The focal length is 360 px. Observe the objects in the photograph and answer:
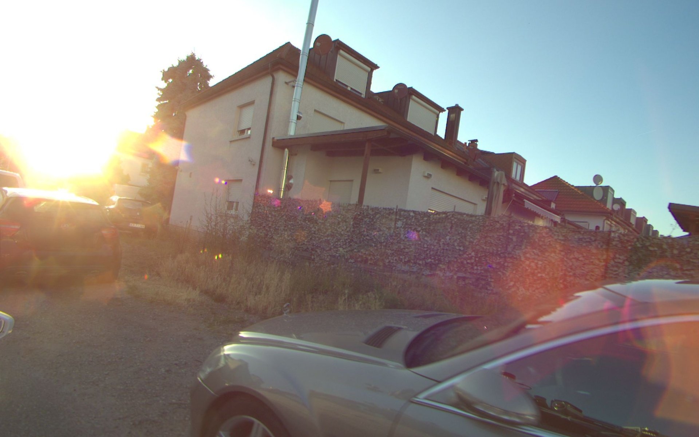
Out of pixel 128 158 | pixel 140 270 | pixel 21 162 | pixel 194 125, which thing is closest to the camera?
pixel 140 270

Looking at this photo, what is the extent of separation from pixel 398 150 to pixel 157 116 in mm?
17426

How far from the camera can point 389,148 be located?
27.8 feet

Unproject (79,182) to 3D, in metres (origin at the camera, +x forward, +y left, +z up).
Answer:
(28.14, 21.29, 3.43)

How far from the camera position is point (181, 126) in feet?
65.6

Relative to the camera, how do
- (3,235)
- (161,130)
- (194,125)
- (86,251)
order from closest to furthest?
(3,235), (86,251), (194,125), (161,130)

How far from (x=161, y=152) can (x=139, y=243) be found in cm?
973

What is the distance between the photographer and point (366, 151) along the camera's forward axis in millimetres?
8109

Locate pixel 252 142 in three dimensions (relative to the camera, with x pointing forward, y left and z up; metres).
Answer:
(11.85, 3.24, 2.70)

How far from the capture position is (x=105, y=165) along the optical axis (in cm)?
2970

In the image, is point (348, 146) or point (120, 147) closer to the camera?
point (348, 146)

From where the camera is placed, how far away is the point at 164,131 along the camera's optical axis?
67.0ft

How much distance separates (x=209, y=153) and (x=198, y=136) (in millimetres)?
1738

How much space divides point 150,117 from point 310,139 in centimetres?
1514

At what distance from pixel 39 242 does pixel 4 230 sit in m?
0.40

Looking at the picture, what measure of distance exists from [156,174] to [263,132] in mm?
11309

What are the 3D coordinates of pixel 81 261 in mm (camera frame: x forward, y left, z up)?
(5389, 4044, -484)

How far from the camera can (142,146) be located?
35981 millimetres

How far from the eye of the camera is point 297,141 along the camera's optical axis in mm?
10098

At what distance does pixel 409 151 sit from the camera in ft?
28.3

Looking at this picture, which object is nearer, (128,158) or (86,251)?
(86,251)

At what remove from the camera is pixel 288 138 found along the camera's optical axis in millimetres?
10416
